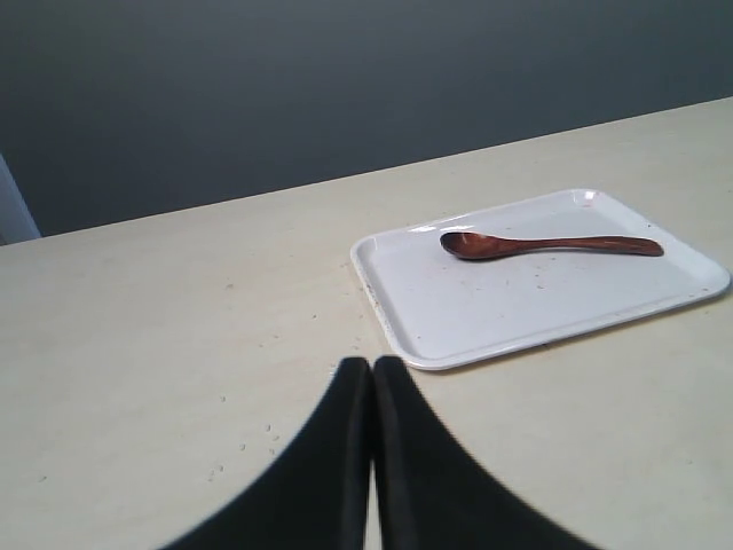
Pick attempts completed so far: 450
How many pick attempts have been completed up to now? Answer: So far, 450 pick attempts have been completed.
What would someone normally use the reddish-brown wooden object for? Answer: It is a spoon, normally used for stirring, scooping or eating food.
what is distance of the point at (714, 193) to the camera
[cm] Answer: 57.0
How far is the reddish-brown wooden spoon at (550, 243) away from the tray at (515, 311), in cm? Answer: 10.2
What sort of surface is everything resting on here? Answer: A pale beige tabletop
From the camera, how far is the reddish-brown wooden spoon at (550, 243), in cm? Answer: 51.1
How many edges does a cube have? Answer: A cube has 12 edges.
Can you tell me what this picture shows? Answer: A dark wooden spoon lies on a white rectangular tray on a pale table, with the dark tips of a gripper at the bottom of the view.
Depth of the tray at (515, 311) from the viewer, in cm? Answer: 44.0
